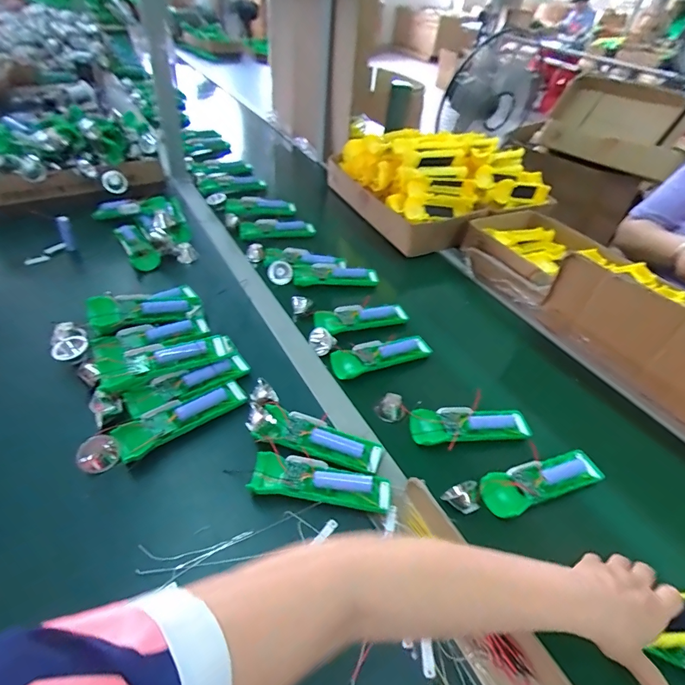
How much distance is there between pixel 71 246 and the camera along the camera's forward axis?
88.3cm

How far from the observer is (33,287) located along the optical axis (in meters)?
0.902

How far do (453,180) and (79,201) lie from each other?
0.920 m

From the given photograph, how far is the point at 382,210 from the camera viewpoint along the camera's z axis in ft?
3.074

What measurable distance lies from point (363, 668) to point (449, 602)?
15.1 cm

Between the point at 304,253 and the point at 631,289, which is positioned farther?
the point at 304,253

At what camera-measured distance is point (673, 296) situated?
29.31 inches

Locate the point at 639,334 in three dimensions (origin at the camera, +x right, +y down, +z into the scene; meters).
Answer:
(0.456, -0.012, 0.615)

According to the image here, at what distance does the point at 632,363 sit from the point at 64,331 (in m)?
0.918

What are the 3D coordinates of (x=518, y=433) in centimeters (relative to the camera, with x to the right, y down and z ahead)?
(24.6, 12.8, 56.1)

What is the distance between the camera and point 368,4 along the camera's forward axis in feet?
3.431

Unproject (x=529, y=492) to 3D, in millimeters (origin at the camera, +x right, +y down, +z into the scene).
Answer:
(226, 181, 483)

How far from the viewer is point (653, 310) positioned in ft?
1.922

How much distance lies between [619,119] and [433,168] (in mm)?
1313

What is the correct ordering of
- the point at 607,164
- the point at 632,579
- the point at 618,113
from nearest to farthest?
the point at 632,579, the point at 607,164, the point at 618,113

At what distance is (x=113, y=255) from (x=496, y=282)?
84.1 cm

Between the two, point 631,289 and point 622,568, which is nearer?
point 622,568

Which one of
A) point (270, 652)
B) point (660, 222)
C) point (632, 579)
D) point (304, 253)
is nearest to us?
point (270, 652)

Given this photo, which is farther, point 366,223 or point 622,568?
point 366,223

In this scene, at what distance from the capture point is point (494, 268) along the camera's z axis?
829mm

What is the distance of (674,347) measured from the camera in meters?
0.579

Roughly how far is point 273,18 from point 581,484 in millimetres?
1577

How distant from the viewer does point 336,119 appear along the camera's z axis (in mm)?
1163
